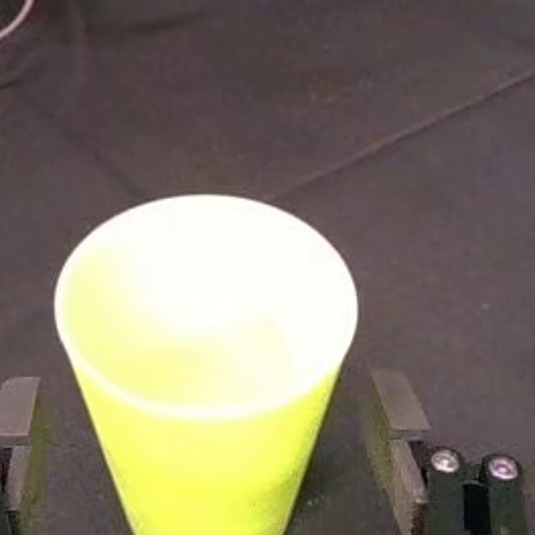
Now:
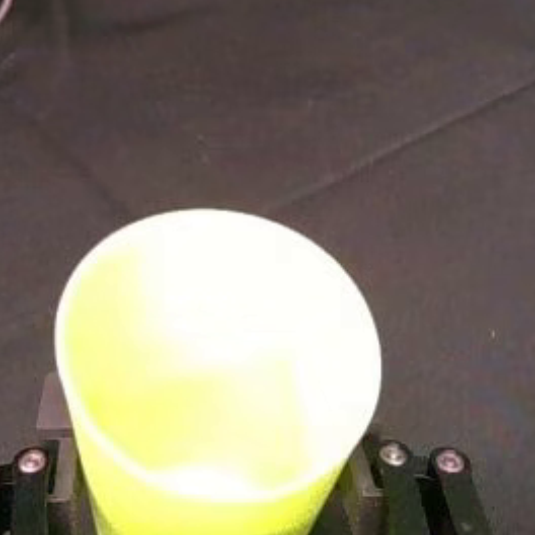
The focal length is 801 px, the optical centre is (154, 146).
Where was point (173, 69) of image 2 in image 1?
[184, 67]
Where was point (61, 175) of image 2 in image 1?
[81, 163]
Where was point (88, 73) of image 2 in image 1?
[104, 70]
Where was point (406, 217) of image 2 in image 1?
[404, 202]
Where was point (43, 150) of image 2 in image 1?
[63, 141]
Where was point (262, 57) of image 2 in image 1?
[269, 56]
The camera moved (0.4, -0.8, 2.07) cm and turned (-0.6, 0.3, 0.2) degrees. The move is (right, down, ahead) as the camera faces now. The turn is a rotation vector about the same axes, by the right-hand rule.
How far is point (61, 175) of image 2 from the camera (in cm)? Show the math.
In image 1: (81, 163)
Lens distortion: small
With the camera's turn undone = (81, 163) rotated by (0.6, -0.3, -0.2) degrees = (77, 155)
Parallax in y = 155 - 175 = -20 px
Pixels from centre = 155 - 146 = 9 px
Depth = (focal length * move down - pixels from centre * move ahead) / parallax = (801 * (-0.8) - 9 * 2.07) / (-20) = (-640.8 - 18.63) / (-20) = -659.43 / (-20) = 33.0 cm
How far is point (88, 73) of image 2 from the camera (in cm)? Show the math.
In image 1: (104, 70)
Lens distortion: small
With the camera's turn undone = (104, 70) rotated by (0.6, -0.3, -0.2) degrees = (99, 62)
Parallax in x = 99 - 88 = 11 px
Pixels from centre = 99 - 154 = -55 px
Depth = (focal length * move right - pixels from centre * move ahead) / parallax = (801 * 0.4 - (-55) * 2.07) / 11 = (320.4 - (-113.85)) / 11 = 434.25 / 11 = 39.5 cm
